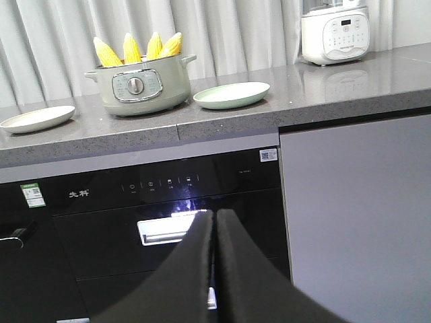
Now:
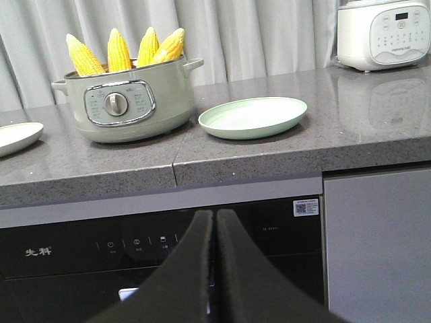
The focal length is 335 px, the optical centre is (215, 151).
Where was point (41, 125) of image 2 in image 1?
[73, 107]
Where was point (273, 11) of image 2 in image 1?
[251, 19]
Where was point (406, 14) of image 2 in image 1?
[349, 21]
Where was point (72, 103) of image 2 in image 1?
[100, 88]
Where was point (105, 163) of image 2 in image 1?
[128, 127]
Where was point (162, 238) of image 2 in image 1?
[169, 181]
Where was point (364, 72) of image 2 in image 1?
[321, 66]
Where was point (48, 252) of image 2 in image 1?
[86, 194]
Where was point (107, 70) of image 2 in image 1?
[124, 64]
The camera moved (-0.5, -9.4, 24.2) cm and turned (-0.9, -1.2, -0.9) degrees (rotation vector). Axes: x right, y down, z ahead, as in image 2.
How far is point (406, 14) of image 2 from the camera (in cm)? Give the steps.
Match in image 1: (349, 21)
Lens distortion: small
With the camera's turn undone = (349, 21) rotated by (0.9, 1.2, 0.9) degrees = (360, 16)
Disparity in x = 360 - 406 = -46 px
Pixels from centre = 360 - 215 = 145 px
Depth = (focal length * move right - pixels from centre * move ahead) / disparity = (335 * (-0.5) - 145 * 24.2) / (-46) = (-167.5 - 3509) / (-46) = -3676.5 / (-46) = 79.9 cm
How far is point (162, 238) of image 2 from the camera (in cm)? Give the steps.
Match in image 1: (169, 181)
Lens distortion: small
With the camera's turn undone = (169, 181) rotated by (0.9, 1.2, 0.9) degrees = (176, 175)
Disparity in y = 175 - 238 = -63 px
Pixels from centre = 175 - 151 = 24 px
Depth = (focal length * move down - pixels from centre * move ahead) / disparity = (335 * (-9.4) - 24 * 24.2) / (-63) = (-3149 - 580.8) / (-63) = -3729.8 / (-63) = 59.2 cm
